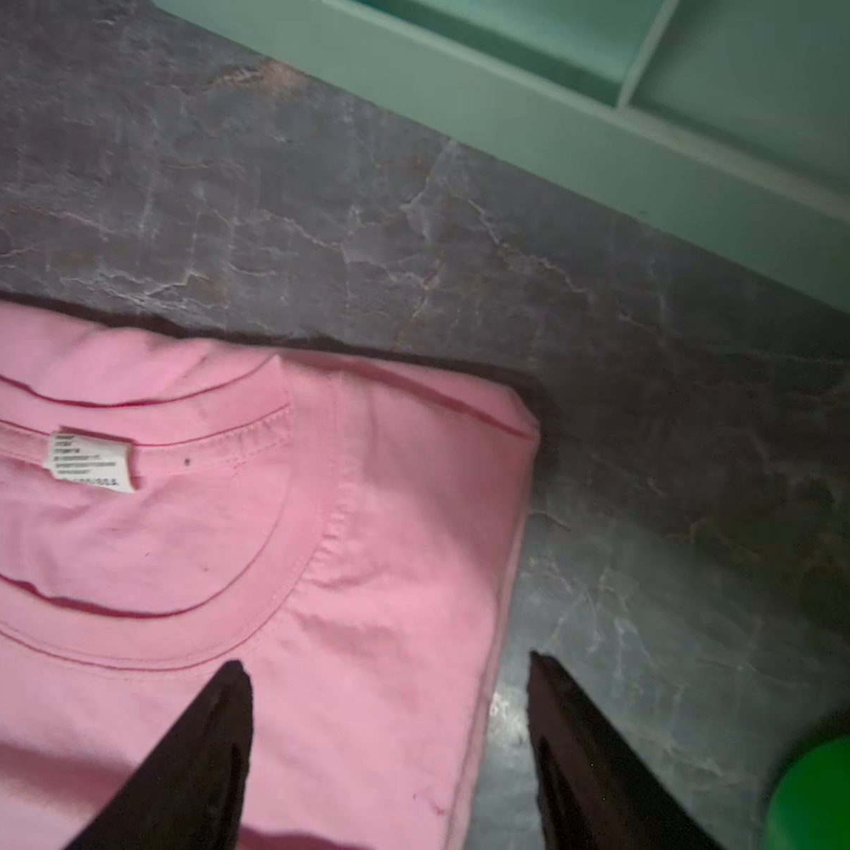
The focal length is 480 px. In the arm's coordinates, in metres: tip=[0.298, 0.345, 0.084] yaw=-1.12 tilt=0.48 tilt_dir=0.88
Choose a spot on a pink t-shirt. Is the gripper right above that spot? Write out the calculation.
Pink t-shirt: at (23, 612)
Where the gripper would land: (422, 582)
Offset right in the image: about -0.154 m
Offset up in the image: about -0.023 m
Image right, in the arm's axes = (cos(yaw), sin(yaw)) = (cos(-1.12), sin(-1.12)) = (0.436, -0.900)
Image up, in the arm's axes = (-sin(yaw), cos(yaw)) = (0.900, 0.436)
Move = offset right * image right + offset up * image up = -0.154 * (0.436, -0.900) + (-0.023) * (0.900, 0.436) = (-0.088, 0.129) m
Target = tip + move = (0.298, 0.345) + (-0.088, 0.129) = (0.210, 0.474) m
Distance to move = sqrt((-0.088)^2 + 0.129^2) = 0.156 m
Lined up (within 0.02 m)? 0.156 >= 0.02, so no
